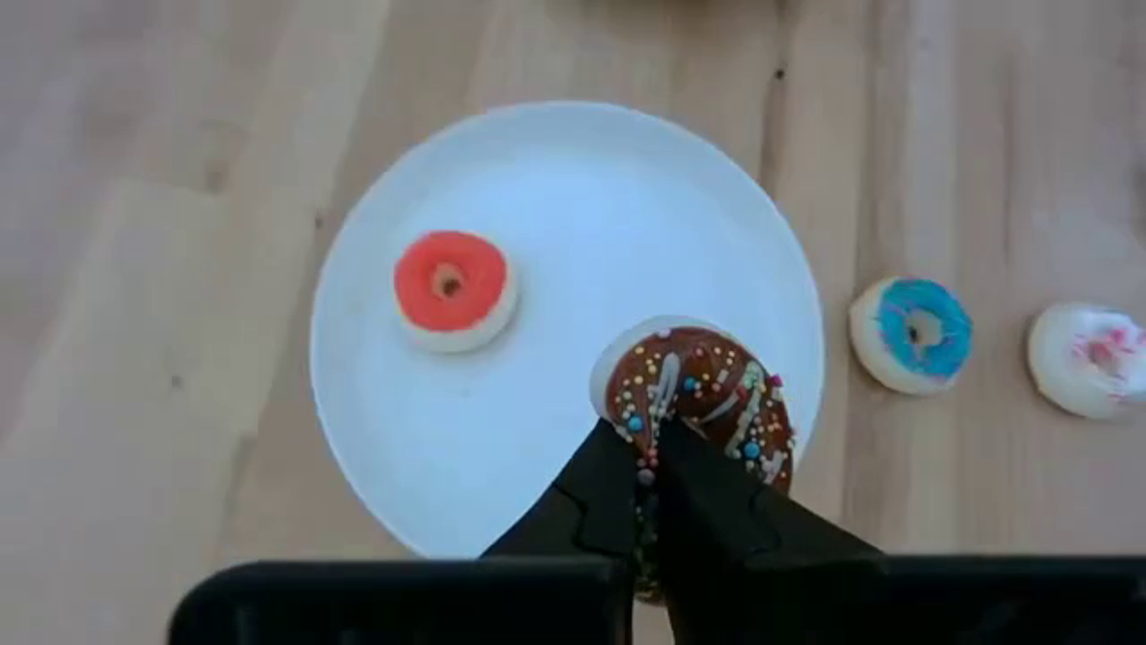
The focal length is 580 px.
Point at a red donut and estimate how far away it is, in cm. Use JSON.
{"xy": [455, 285], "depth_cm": 23.6}
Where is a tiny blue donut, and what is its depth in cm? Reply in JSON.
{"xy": [914, 330], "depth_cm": 25.0}
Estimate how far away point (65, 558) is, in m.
0.219
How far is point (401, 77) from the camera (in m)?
0.281
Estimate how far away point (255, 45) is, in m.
0.282
